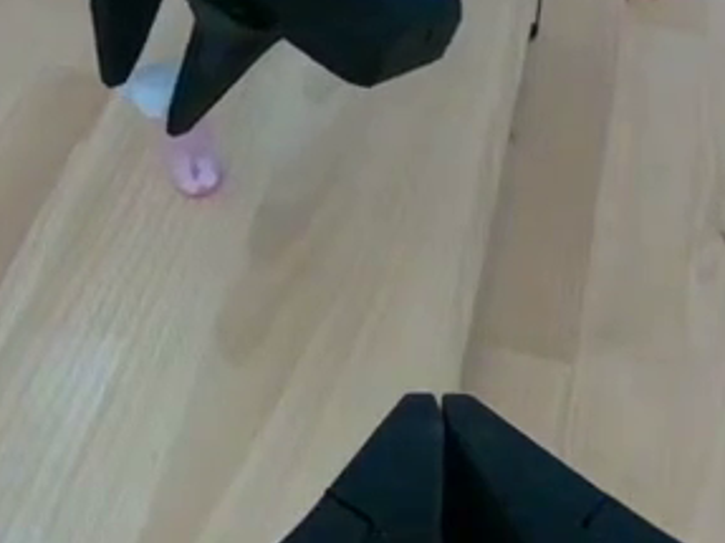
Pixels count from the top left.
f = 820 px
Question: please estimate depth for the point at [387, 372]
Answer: 327 millimeters.

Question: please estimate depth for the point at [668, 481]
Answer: 345 millimeters.

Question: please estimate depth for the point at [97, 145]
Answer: 393 millimeters.

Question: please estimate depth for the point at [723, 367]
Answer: 372 millimeters.

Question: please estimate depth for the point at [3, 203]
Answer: 432 millimeters.

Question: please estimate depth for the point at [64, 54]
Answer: 489 millimeters.

